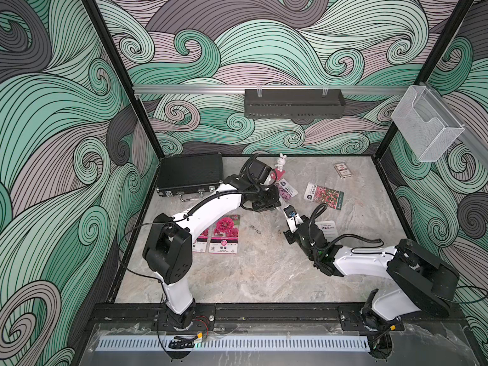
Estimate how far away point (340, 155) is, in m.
1.28
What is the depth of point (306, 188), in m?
1.09
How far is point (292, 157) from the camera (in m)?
1.24
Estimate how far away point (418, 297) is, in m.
0.45
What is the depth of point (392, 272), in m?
0.46
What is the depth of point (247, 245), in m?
0.92
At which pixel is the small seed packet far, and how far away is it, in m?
(343, 171), 1.145 m
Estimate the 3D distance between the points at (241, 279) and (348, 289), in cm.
38.4
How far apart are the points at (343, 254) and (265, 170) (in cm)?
31.8
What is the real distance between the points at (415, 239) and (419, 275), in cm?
64.7
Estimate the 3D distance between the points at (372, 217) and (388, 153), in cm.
40.5
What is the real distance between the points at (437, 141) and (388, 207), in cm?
37.4
